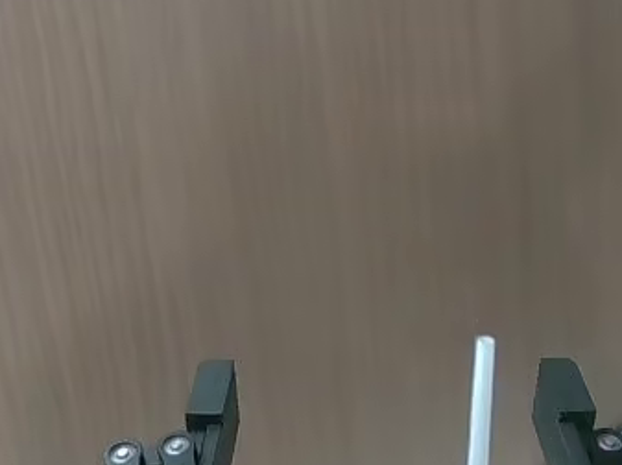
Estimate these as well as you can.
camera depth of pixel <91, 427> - 37.2 cm
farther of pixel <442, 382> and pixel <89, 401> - Pixel <442, 382>
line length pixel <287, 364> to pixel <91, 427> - 11.5 cm
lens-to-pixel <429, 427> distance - 50.2 cm
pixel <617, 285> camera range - 60.3 cm
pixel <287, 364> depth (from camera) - 43.1 cm
